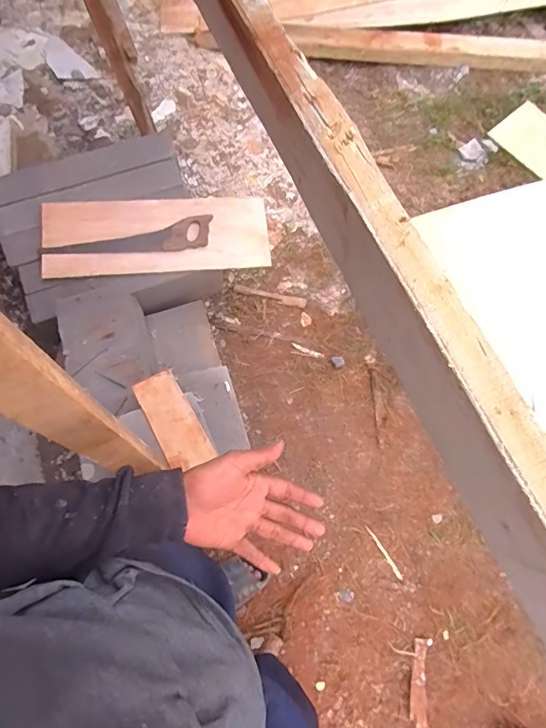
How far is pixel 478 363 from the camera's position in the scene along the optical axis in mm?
571

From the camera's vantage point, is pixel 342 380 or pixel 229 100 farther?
pixel 229 100

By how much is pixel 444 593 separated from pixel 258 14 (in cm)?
141.4

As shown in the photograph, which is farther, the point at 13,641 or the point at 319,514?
the point at 319,514

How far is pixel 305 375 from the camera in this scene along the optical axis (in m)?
1.476

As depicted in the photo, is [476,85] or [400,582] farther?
[476,85]

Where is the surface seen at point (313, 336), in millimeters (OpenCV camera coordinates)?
(140, -93, 1540)

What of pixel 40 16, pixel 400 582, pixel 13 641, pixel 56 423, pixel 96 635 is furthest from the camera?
pixel 40 16

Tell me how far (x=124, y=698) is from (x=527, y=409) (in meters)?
0.509

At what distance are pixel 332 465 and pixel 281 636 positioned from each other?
472 mm

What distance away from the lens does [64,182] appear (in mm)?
1393

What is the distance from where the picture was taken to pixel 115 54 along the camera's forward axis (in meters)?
1.357

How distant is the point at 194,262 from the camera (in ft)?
4.583

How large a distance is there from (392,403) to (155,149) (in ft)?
3.601

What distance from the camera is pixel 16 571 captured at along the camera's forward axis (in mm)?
378

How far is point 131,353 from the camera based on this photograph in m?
1.214

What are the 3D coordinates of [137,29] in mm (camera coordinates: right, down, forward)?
(-550, -1360, 1828)

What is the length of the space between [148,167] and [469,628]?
1.635 m

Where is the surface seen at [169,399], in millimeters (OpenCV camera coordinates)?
(-241, 83, 1043)

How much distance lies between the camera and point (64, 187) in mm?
1396

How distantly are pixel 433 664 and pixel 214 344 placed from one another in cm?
108.1

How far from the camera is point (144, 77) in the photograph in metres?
1.745

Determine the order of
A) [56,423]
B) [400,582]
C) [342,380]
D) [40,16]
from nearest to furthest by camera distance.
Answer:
[56,423] < [400,582] < [342,380] < [40,16]
